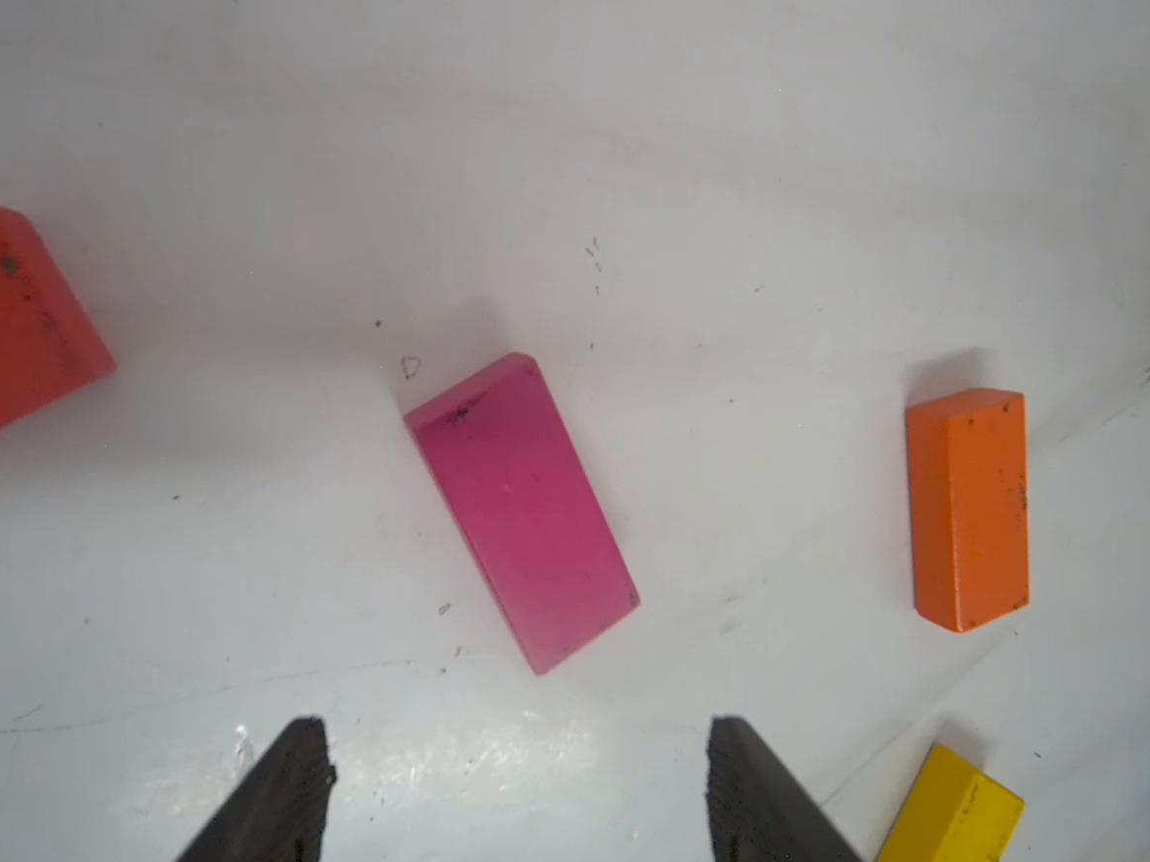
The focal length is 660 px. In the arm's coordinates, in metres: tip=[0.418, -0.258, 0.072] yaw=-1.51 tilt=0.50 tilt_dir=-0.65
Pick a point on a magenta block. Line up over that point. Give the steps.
Magenta block: at (520, 511)
Spot straight below the gripper: (435, 600)
Error right in the image ≈ 0.015 m
Error up in the image ≈ 0.021 m
Image right, in the arm's axes = (cos(yaw), sin(yaw)) = (cos(-1.51), sin(-1.51)) = (0.061, -0.998)
Image up, in the arm's axes = (-sin(yaw), cos(yaw)) = (0.998, 0.061)
Move = error right × image right + error up × image up = 0.015 × (0.061, -0.998) + 0.021 × (0.998, 0.061) = (0.022, -0.014) m
New position = tip + move = (0.418, -0.258) + (0.022, -0.014) = (0.440, -0.272) m
Distance to move = √(0.022² + (-0.014)²) = 0.026 m
Already lined up (within 0.02 m)? 0.026 ≥ 0.02, so no
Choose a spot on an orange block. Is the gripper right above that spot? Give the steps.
Orange block: at (968, 511)
Spot straight below the gripper: (435, 600)
Error right in the image ≈ 0.147 m
Error up in the image ≈ 0.009 m
Image right, in the arm's axes = (cos(yaw), sin(yaw)) = (cos(-1.51), sin(-1.51)) = (0.061, -0.998)
Image up, in the arm's axes = (-sin(yaw), cos(yaw)) = (0.998, 0.061)
Move = error right × image right + error up × image up = 0.147 × (0.061, -0.998) + 0.009 × (0.998, 0.061) = (0.018, -0.146) m
New position = tip + move = (0.418, -0.258) + (0.018, -0.146) = (0.436, -0.404) m
Distance to move = √(0.018² + (-0.146)²) = 0.147 m
Lined up (within 0.02 m)? 0.147 ≥ 0.02, so no
